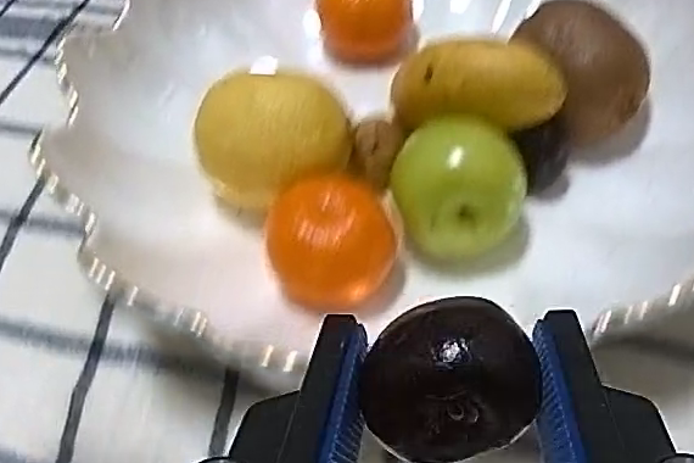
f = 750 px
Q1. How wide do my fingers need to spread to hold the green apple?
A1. 0.045 metres

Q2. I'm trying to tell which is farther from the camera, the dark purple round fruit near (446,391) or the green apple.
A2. the green apple

